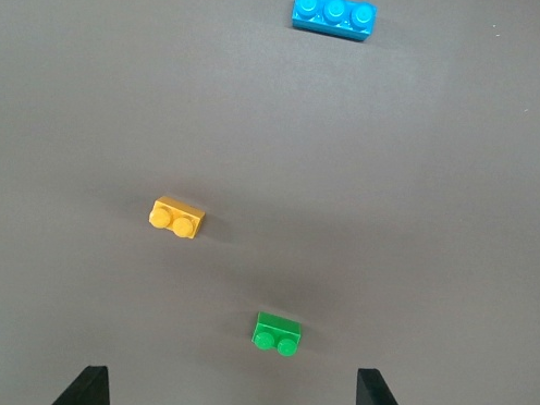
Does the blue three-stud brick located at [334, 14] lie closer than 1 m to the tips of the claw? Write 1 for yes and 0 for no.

1

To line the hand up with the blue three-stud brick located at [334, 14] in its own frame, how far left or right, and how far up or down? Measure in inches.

Go 3.6 in right and 10.4 in up.

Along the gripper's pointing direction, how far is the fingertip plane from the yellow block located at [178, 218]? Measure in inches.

14.9 in ahead.

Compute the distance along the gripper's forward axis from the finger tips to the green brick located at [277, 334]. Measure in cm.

40.5 cm.

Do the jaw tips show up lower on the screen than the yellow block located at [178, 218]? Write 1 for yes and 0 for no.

1.

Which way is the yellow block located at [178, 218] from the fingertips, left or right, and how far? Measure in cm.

Close to 9.7 cm left.

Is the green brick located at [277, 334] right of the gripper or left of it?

Pretty sure it's right.

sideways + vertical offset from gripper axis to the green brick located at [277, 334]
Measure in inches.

Move the gripper 1.2 in right and 5.2 in down.

